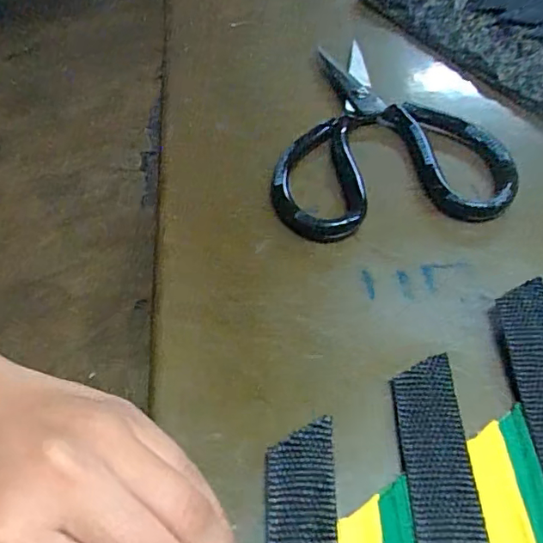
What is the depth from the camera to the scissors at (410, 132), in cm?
32.6
